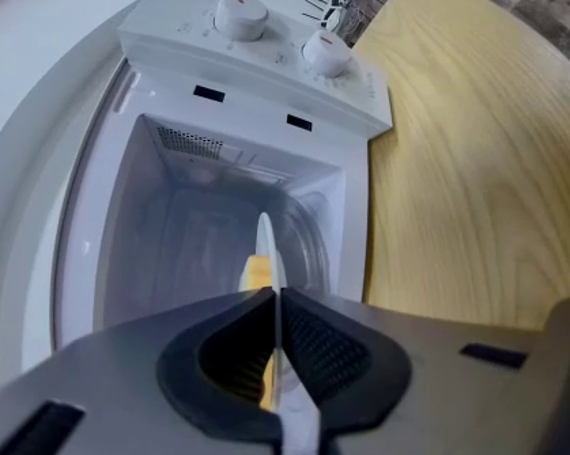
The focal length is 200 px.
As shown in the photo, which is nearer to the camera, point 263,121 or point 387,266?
point 263,121

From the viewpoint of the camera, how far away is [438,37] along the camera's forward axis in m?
0.120

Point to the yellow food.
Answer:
[253,275]

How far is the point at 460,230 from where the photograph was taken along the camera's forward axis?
12.7cm

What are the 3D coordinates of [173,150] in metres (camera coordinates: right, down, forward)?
(-0.111, -0.073, 0.176)

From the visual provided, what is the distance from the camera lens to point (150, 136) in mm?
143

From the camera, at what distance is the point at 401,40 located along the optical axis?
16.1 cm

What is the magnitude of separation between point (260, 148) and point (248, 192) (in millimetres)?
154

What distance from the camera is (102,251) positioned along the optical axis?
107 millimetres

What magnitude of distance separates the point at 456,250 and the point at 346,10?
1754 mm

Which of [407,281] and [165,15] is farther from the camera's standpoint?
[407,281]

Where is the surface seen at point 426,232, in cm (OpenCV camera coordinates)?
(11.7, 0.8, 15.4)

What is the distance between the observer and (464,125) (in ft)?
0.389

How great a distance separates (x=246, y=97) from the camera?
141mm

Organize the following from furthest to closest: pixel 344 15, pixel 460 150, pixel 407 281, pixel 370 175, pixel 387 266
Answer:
pixel 344 15
pixel 370 175
pixel 387 266
pixel 407 281
pixel 460 150

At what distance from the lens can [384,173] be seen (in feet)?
0.654

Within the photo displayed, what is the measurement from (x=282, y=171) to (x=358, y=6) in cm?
169.7

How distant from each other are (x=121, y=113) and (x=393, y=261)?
25.5 centimetres
